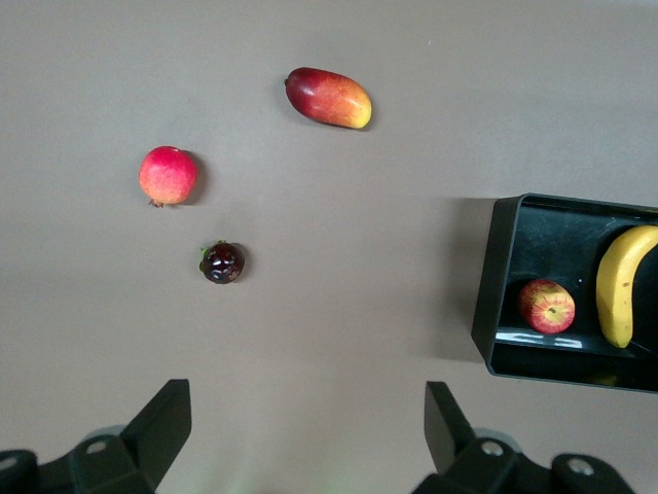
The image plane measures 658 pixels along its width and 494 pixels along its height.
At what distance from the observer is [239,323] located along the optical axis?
24.75 inches

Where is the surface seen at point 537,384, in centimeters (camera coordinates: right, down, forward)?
(32.8, 21.3, 63.3)

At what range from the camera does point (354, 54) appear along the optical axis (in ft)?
1.83

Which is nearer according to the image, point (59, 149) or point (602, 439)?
point (59, 149)

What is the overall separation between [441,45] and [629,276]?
0.42 m

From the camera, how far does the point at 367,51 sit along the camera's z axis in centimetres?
55.7

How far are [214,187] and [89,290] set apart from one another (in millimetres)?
262

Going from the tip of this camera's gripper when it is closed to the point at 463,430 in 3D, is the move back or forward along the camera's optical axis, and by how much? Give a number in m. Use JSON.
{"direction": "back", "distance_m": 0.048}

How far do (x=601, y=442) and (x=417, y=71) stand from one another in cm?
65.5

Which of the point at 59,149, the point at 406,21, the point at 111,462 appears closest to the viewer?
the point at 111,462

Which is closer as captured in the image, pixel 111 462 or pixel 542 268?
pixel 111 462

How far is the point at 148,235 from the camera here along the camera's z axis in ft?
2.00

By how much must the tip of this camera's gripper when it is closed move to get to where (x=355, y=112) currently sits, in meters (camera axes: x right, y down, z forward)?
(0.041, -0.245, 0.362)

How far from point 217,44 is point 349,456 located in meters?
0.67

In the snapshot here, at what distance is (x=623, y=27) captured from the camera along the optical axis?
1.784 ft

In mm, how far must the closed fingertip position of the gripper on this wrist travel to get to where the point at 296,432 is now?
550

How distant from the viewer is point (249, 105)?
573 mm

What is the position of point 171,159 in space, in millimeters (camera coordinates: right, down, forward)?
(-214, -123, 528)

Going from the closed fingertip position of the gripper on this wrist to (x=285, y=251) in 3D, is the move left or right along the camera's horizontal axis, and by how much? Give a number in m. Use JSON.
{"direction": "left", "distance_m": 0.061}

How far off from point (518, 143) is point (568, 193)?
0.11 metres

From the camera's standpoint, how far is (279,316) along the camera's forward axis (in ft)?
2.05

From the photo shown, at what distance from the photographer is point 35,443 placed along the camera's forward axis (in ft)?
2.20

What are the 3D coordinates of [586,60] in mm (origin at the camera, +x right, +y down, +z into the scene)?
(355, -267, 552)

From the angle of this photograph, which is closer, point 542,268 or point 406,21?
point 406,21

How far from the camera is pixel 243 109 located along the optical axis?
1.883 feet

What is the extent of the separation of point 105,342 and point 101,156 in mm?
292

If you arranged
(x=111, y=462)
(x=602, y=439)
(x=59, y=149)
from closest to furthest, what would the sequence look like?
(x=111, y=462), (x=59, y=149), (x=602, y=439)
